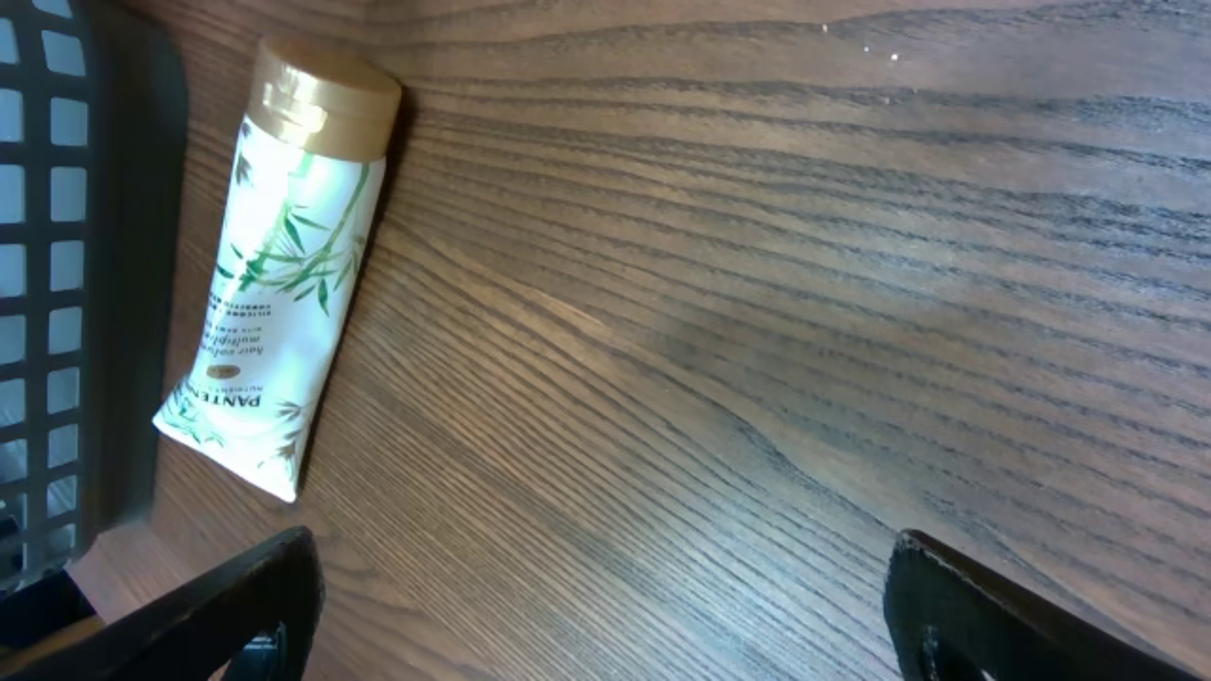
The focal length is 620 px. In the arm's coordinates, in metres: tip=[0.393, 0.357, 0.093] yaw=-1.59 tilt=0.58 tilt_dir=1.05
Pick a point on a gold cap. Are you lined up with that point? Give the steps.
Gold cap: at (326, 97)
Going straight down, the gripper lands at: (768, 410)
Gap right in the image ≈ -0.141 m
Gap up in the image ≈ 0.095 m
Image right, in the arm's axes = (cos(yaw), sin(yaw)) = (cos(-1.59), sin(-1.59)) = (-0.019, -1.000)
Image up, in the arm's axes = (-sin(yaw), cos(yaw)) = (1.000, -0.019)
Move = gap right · image right + gap up · image up = -0.141 · (-0.019, -1.000) + 0.095 · (1.000, -0.019) = (0.098, 0.139) m
New position = tip + move = (0.393, 0.357) + (0.098, 0.139) = (0.491, 0.496) m
Length of the move = √(0.098² + 0.139²) = 0.170 m
Lined up (within 0.02 m)? 0.170 ≥ 0.02, so no
